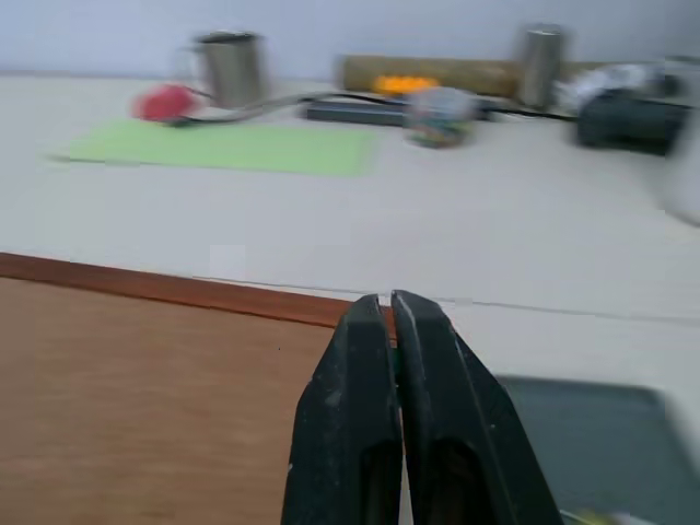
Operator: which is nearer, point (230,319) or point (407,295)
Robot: point (407,295)
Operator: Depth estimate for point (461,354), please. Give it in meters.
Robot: 0.071
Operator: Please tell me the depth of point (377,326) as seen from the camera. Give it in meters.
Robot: 0.077
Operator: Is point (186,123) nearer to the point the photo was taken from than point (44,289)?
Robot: nope
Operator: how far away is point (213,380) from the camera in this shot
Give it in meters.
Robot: 0.189
